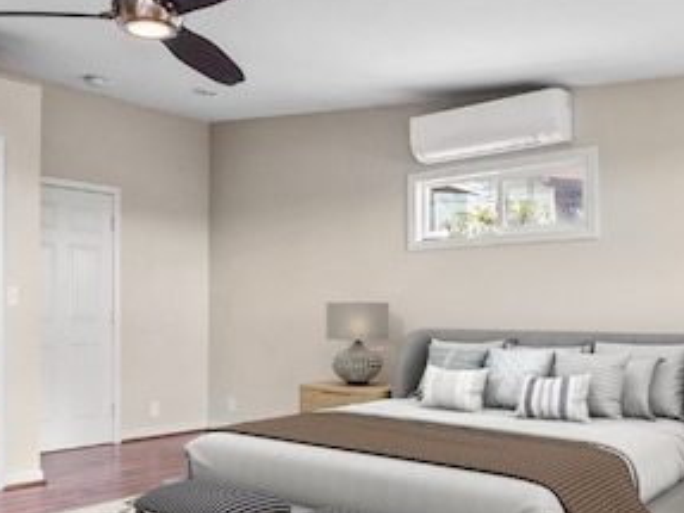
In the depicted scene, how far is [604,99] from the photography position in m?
5.39

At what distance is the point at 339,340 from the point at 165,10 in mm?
3661

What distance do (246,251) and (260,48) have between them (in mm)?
2498

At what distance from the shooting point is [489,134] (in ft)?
17.9

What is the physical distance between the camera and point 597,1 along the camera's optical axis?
4.01m

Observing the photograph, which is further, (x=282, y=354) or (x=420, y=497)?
(x=282, y=354)

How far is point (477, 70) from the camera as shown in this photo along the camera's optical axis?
522 cm

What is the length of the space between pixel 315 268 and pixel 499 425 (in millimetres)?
2854

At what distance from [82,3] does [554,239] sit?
3.37m

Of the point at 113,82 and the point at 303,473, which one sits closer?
the point at 303,473

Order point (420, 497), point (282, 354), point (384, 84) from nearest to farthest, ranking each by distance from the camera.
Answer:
point (420, 497), point (384, 84), point (282, 354)

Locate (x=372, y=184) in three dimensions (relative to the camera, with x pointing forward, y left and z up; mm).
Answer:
(6303, -229, 556)

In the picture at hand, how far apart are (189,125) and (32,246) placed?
2.41m

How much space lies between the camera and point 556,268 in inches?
216

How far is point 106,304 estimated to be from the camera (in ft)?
20.5

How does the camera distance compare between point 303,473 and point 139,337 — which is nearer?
point 303,473

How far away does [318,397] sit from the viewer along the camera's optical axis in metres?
5.68

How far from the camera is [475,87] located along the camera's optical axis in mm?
5633

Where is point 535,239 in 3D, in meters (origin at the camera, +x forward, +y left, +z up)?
(5.57, -1.33, 0.10)

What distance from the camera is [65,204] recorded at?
5978mm

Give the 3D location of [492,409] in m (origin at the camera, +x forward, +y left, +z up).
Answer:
(4.67, -0.89, -0.92)

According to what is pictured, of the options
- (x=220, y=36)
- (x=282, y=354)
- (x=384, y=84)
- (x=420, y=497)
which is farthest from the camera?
(x=282, y=354)

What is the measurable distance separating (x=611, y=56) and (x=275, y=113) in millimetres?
2784
